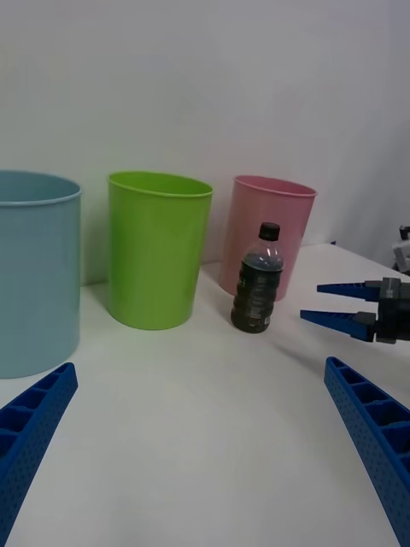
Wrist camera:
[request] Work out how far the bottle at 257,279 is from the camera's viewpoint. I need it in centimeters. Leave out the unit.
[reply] 49
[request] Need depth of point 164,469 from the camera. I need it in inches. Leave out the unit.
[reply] 12
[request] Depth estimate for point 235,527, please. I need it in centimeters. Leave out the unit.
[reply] 28
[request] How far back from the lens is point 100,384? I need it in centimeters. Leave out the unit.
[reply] 40
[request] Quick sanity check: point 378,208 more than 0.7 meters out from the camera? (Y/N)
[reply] Y.
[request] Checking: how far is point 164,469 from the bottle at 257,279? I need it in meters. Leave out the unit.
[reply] 0.28
